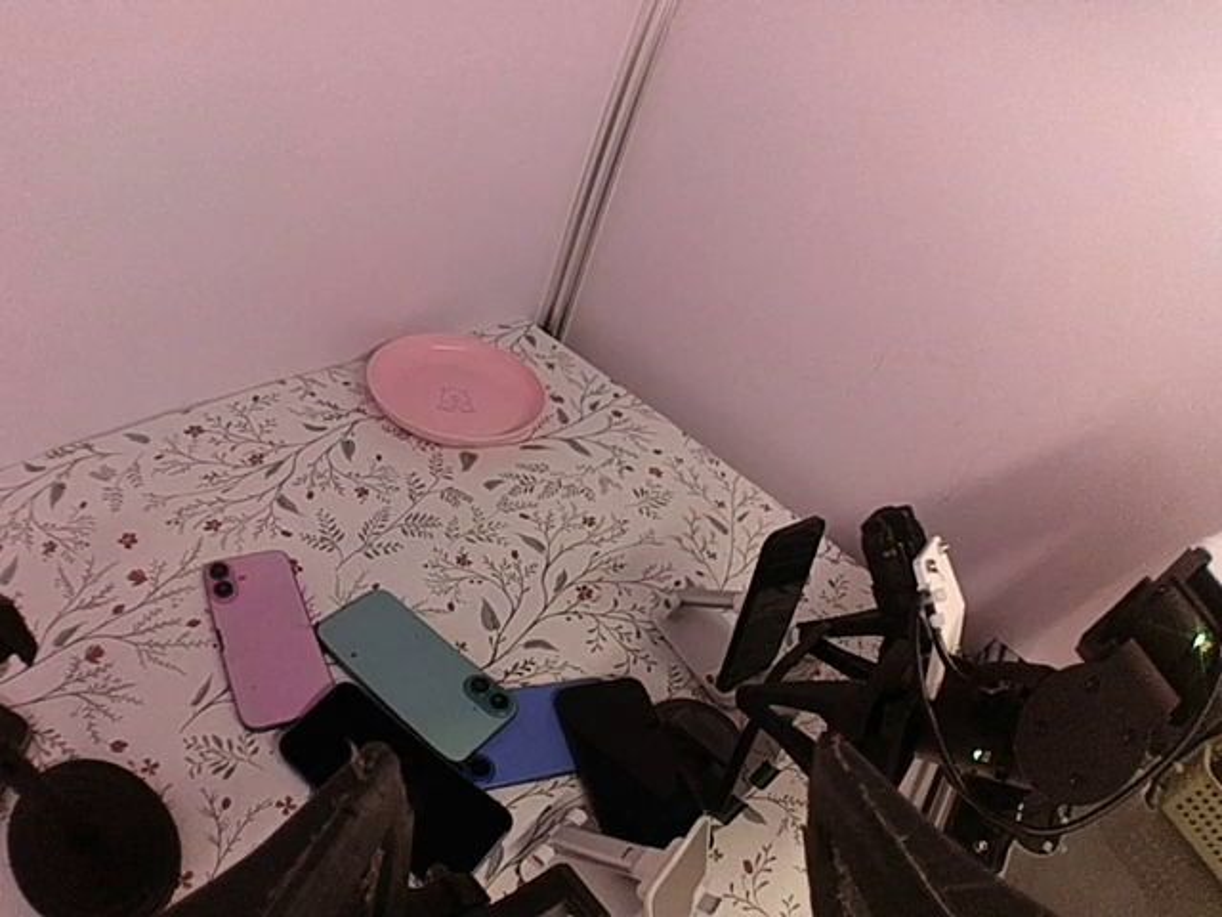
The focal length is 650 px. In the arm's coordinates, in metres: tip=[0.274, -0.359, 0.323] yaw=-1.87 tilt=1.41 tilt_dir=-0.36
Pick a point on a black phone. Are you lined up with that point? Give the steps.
Black phone: pixel (642, 801)
Going straight down, the gripper lands: below the image
Error right in the image ≈ 0.127 m
Error up in the image ≈ 0.139 m
Image right, in the arm's axes = (cos(yaw), sin(yaw)) = (cos(-1.87), sin(-1.87)) = (-0.295, -0.956)
Image up, in the arm's axes = (-sin(yaw), cos(yaw)) = (0.956, -0.295)
Move = error right · image right + error up · image up = 0.127 · (-0.295, -0.956) + 0.139 · (0.956, -0.295) = (0.095, -0.162) m
Goal = tip + move = (0.274, -0.359) + (0.095, -0.162) = (0.369, -0.521) m
Length of the move = √(0.095² + (-0.162)²) = 0.188 m
Lined up (within 0.02 m)? 0.188 ≥ 0.02, so no
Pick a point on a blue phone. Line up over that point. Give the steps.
Blue phone: pixel (527, 749)
Going straight down, the gripper lands: below the image
Error right in the image ≈ 0.048 m
Error up in the image ≈ 0.170 m
Image right, in the arm's axes = (cos(yaw), sin(yaw)) = (cos(-1.87), sin(-1.87)) = (-0.295, -0.956)
Image up, in the arm's axes = (-sin(yaw), cos(yaw)) = (0.956, -0.295)
Move = error right · image right + error up · image up = 0.048 · (-0.295, -0.956) + 0.170 · (0.956, -0.295) = (0.148, -0.096) m
Goal = tip + move = (0.274, -0.359) + (0.148, -0.096) = (0.422, -0.455) m
Length of the move = √(0.148² + (-0.096)²) = 0.176 m
Lined up before moving (within 0.02 m)? 0.176 ≥ 0.02, so no
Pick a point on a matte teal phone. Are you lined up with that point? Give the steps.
Matte teal phone: pixel (405, 663)
Going straight down, the gripper lands: below the image
Error right in the image ≈ -0.045 m
Error up in the image ≈ 0.213 m
Image right, in the arm's axes = (cos(yaw), sin(yaw)) = (cos(-1.87), sin(-1.87)) = (-0.295, -0.956)
Image up, in the arm's axes = (-sin(yaw), cos(yaw)) = (0.956, -0.295)
Move = error right · image right + error up · image up = -0.045 · (-0.295, -0.956) + 0.213 · (0.956, -0.295) = (0.217, -0.020) m
Goal = tip + move = (0.274, -0.359) + (0.217, -0.020) = (0.491, -0.379) m
Length of the move = √(0.217² + (-0.020)²) = 0.218 m
Lined up (within 0.02 m)? 0.218 ≥ 0.02, so no
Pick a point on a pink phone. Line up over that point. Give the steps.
Pink phone: pixel (277, 673)
Going straight down, the gripper lands: below the image
Error right in the image ≈ -0.129 m
Error up in the image ≈ 0.180 m
Image right, in the arm's axes = (cos(yaw), sin(yaw)) = (cos(-1.87), sin(-1.87)) = (-0.295, -0.956)
Image up, in the arm's axes = (-sin(yaw), cos(yaw)) = (0.956, -0.295)
Move = error right · image right + error up · image up = -0.129 · (-0.295, -0.956) + 0.180 · (0.956, -0.295) = (0.210, 0.070) m
Goal = tip + move = (0.274, -0.359) + (0.210, 0.070) = (0.484, -0.289) m
Length of the move = √(0.210² + 0.070²) = 0.221 m
Lined up before moving (within 0.02 m)? 0.221 ≥ 0.02, so no
